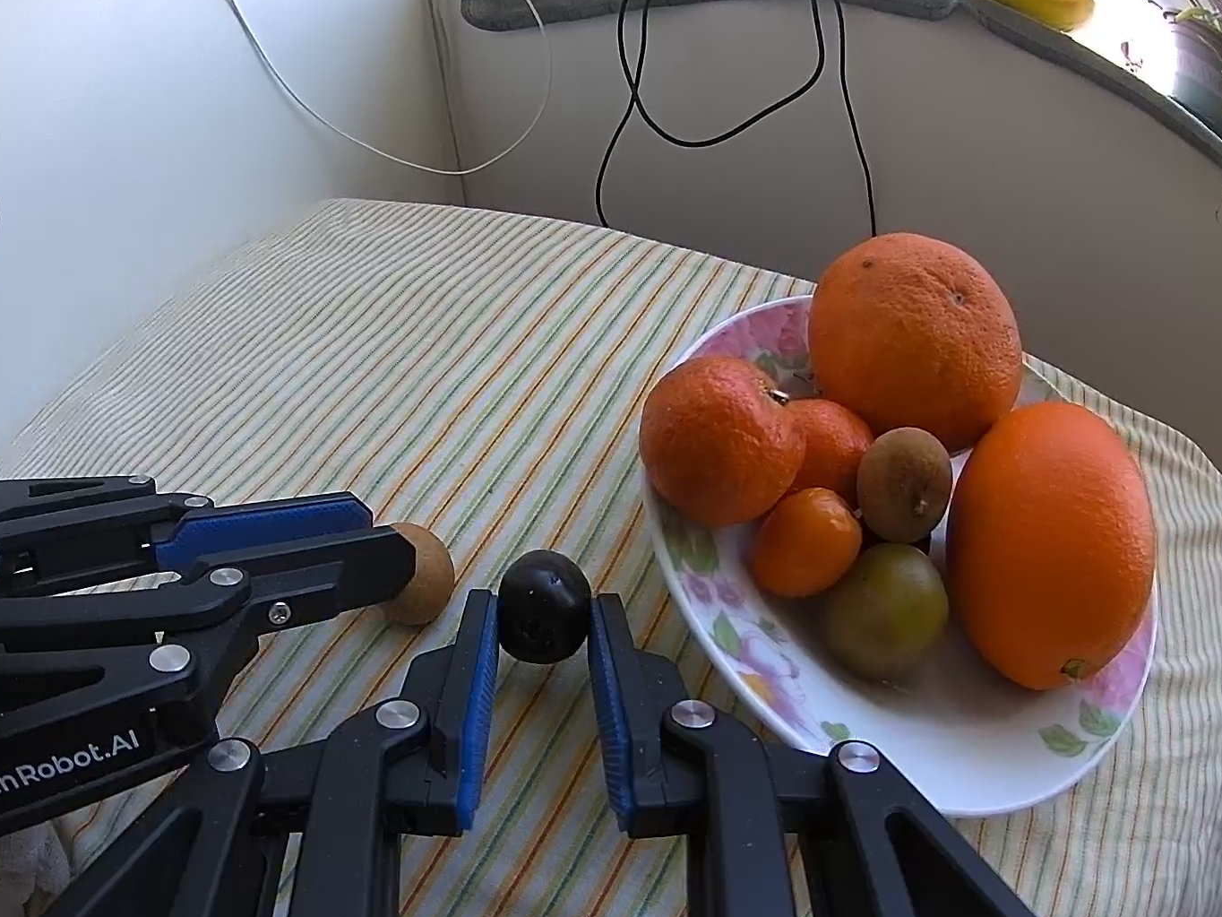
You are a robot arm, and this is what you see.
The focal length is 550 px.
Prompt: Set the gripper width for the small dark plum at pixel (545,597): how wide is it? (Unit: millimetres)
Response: 20 mm

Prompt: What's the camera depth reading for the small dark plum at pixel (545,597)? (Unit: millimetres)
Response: 113 mm

